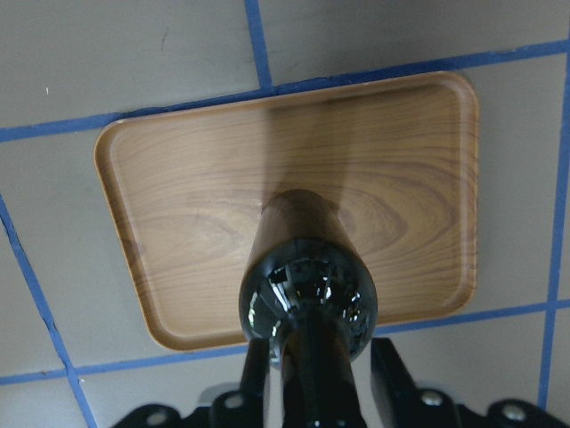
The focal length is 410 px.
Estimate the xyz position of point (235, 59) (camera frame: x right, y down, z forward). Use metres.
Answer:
(-0.040, -0.122, 0.321)

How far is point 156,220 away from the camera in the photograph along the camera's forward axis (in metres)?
0.36

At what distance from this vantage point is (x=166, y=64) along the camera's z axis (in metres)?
0.32

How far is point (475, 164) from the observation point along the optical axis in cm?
35.4

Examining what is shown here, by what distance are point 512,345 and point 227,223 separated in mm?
317

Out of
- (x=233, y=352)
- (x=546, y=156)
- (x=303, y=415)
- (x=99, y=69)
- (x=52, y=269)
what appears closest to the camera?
(x=303, y=415)

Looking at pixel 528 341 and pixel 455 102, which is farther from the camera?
pixel 528 341

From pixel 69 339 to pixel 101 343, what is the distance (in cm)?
3.2

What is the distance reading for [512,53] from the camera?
0.33 meters

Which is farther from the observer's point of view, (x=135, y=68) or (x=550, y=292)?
(x=550, y=292)

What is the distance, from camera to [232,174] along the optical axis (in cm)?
35.2

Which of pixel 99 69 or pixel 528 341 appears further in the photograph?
pixel 528 341

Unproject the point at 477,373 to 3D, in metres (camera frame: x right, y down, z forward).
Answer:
(0.201, 0.166, 0.436)

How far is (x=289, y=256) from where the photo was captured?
20.3 centimetres

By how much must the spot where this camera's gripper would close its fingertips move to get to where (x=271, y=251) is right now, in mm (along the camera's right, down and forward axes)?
(-21, -39, 51)

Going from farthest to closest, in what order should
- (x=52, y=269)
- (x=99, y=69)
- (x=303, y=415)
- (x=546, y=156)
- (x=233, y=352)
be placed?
1. (x=233, y=352)
2. (x=52, y=269)
3. (x=546, y=156)
4. (x=99, y=69)
5. (x=303, y=415)

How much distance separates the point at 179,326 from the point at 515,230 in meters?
0.33

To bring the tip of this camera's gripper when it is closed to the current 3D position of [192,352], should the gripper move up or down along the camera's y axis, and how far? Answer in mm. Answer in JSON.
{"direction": "down", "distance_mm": 81}

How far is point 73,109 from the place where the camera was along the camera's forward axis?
13.03 inches

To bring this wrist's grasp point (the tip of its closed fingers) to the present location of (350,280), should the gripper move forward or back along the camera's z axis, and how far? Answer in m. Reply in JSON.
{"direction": "forward", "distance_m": 0.038}

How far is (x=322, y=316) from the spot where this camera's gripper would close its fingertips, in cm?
2.4

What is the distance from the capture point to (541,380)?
17.38 inches

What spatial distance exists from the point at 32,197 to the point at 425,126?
33.9 cm

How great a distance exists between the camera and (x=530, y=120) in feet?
1.13

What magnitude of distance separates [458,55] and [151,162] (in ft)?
0.86

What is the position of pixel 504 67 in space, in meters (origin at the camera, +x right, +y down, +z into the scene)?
(0.173, -0.118, 0.328)

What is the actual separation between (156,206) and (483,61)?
0.29 meters
